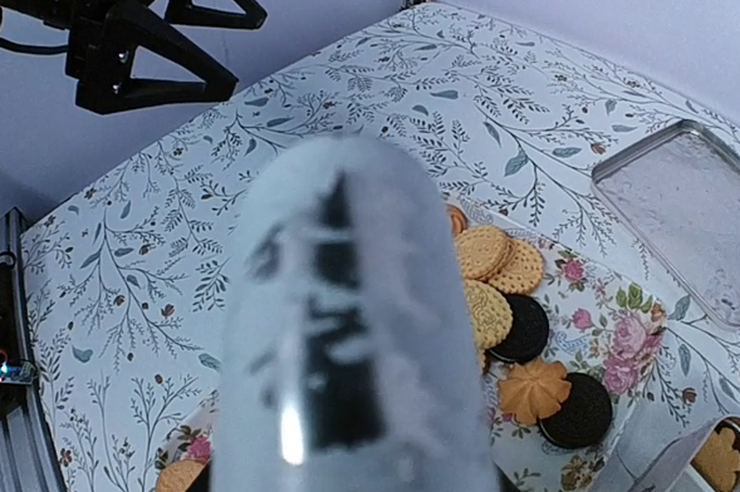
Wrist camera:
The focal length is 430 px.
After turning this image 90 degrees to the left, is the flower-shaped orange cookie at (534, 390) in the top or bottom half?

top

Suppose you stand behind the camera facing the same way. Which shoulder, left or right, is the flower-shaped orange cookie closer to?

right

